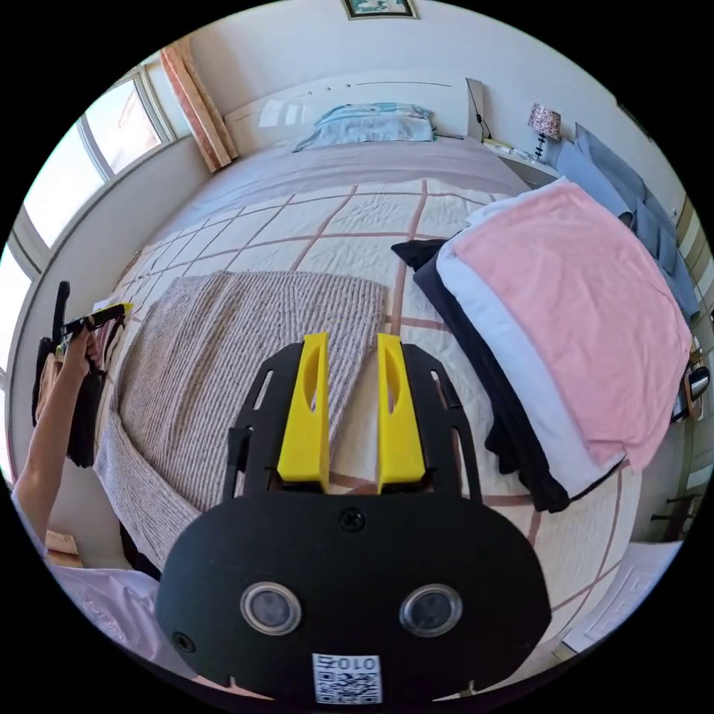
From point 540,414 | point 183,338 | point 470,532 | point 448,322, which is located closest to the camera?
point 470,532

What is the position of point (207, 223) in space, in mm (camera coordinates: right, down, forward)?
(-512, -487, 507)

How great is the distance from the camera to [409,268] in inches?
10.94

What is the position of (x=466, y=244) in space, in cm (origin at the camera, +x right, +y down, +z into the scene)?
(11.1, -12.2, 17.3)

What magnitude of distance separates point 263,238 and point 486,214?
41.8 centimetres

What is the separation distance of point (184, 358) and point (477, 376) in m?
0.41

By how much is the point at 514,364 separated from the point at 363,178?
1.991ft

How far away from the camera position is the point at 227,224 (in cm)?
45.7

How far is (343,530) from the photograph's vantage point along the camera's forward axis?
0.04 metres

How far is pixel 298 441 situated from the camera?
6.9 cm

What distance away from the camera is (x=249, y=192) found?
0.56 metres

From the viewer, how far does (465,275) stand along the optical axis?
0.18m

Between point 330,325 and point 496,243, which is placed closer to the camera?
point 496,243

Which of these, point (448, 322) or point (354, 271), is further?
point (354, 271)

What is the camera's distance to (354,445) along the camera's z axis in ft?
0.65

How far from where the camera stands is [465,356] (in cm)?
21.4

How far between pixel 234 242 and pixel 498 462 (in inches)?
24.74

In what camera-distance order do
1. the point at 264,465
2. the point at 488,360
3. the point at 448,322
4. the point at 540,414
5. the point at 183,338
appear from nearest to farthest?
the point at 264,465, the point at 540,414, the point at 488,360, the point at 448,322, the point at 183,338

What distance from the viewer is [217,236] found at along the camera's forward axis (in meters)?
0.44

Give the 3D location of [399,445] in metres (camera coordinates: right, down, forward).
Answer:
(0.015, 0.028, 0.069)

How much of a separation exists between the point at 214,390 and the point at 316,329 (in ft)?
0.51

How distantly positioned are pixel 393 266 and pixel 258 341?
8.51 inches
